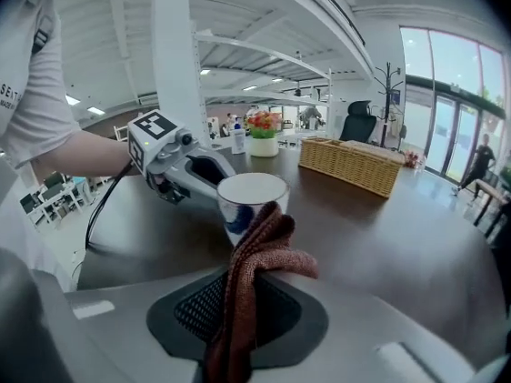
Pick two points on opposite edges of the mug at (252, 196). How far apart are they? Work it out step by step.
True span ≈ 7.7 cm
Opposite edges: (223, 216), (280, 178)
Span in the image = √((280 − 223)² + (216 − 178)²) = 69 px
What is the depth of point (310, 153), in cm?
40.6
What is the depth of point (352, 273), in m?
0.135
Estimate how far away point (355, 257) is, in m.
0.152
